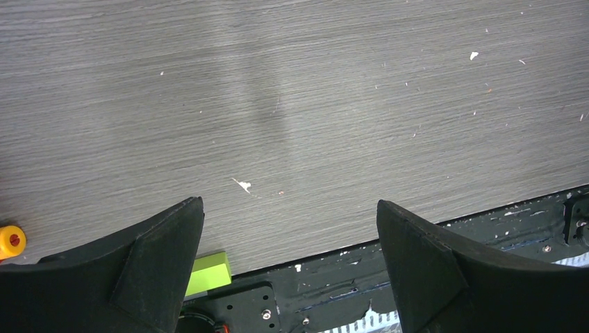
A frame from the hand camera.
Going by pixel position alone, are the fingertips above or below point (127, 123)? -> Below.
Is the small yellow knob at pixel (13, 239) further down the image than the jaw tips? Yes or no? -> Yes.
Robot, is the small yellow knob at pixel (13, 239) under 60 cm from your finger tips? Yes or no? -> Yes.
